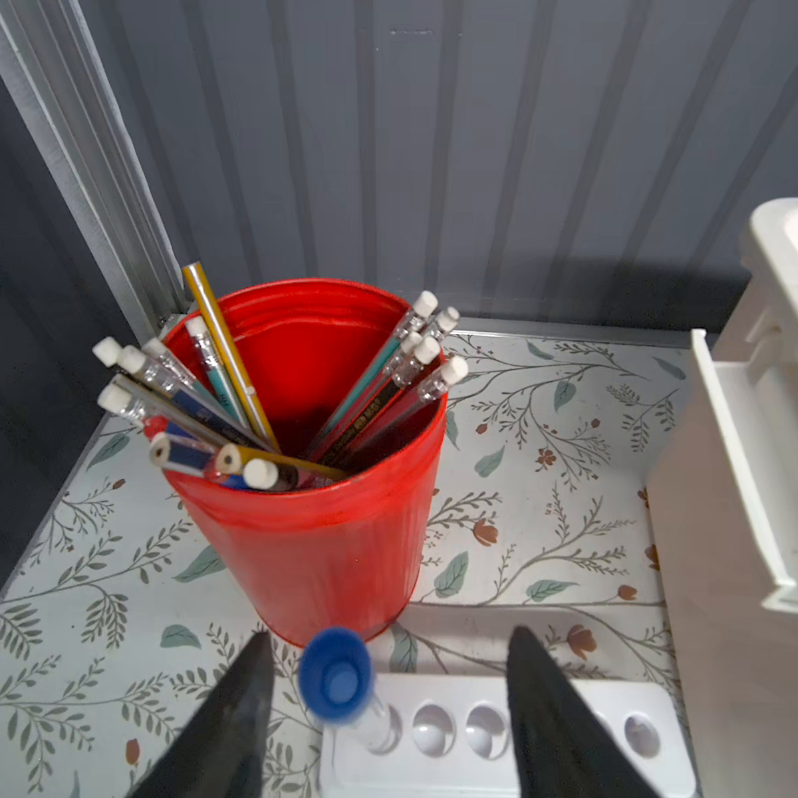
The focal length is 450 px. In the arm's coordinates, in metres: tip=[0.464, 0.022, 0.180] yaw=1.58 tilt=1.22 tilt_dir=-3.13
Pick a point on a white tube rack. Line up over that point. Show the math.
White tube rack: pixel (440, 773)
Spot straight below the gripper: (388, 747)
Gap right in the image: about 0.020 m
Gap up in the image: about -0.007 m
Image right, in the arm's axes = (cos(yaw), sin(yaw)) = (cos(1.58), sin(1.58)) = (-0.009, 1.000)
Image up, in the arm's axes = (-sin(yaw), cos(yaw)) = (-1.000, -0.009)
Move = gap right * image right + gap up * image up = 0.020 * (-0.009, 1.000) + (-0.007) * (-1.000, -0.009) = (0.007, 0.020) m
Goal = tip + move = (0.464, 0.022) + (0.007, 0.020) = (0.471, 0.042) m
Distance to move = sqrt(0.007^2 + 0.020^2) = 0.021 m
Lined up to begin with (within 0.02 m)? 0.021 >= 0.02, so no
